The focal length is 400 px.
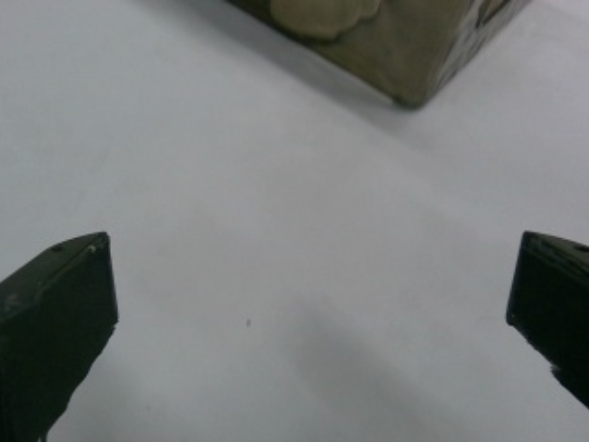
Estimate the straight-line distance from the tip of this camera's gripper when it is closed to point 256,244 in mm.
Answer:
63

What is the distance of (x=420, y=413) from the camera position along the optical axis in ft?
0.47

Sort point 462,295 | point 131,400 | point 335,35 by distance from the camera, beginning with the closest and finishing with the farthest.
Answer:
point 131,400
point 462,295
point 335,35

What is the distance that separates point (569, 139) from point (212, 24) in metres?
0.21

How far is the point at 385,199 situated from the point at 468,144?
0.06 meters

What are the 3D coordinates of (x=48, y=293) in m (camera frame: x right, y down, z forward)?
(-0.041, 0.012, 0.065)

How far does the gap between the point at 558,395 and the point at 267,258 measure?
11.9cm

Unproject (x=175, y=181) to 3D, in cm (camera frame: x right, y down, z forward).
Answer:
(-5.6, -1.9, 18.6)

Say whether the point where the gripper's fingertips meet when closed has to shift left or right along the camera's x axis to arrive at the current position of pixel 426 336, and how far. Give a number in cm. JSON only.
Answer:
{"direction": "right", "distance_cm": 4.8}

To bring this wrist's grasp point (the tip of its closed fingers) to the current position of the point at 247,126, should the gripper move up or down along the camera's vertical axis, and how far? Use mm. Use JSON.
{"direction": "up", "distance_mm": 55}

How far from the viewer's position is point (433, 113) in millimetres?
213

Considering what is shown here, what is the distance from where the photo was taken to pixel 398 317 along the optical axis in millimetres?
160

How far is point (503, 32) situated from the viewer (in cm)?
24.8

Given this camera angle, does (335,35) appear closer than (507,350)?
No

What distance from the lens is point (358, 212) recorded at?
0.18 meters

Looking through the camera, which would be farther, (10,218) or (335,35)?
(335,35)

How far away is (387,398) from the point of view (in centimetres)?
14.6

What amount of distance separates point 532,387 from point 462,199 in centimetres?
8.1

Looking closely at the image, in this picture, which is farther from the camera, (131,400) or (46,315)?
(131,400)

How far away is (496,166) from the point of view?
0.20 meters

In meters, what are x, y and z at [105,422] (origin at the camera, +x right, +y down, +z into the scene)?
(-0.066, 0.071, 0.137)

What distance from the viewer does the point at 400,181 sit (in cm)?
19.1

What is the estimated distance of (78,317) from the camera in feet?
0.24

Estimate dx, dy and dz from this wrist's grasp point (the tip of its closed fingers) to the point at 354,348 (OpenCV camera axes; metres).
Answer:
(0.019, 0.042, 0.041)

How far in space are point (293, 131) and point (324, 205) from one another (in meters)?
0.04

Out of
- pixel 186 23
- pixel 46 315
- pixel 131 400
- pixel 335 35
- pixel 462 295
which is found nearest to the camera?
pixel 46 315
